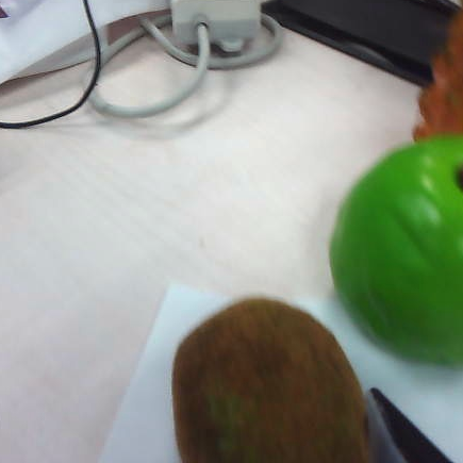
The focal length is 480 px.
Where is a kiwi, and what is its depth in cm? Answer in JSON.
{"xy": [268, 389], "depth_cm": 12.6}
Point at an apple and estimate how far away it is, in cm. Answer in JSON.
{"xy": [444, 251], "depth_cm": 14.5}
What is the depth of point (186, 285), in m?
0.21
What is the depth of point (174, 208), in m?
0.24
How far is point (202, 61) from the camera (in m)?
0.29
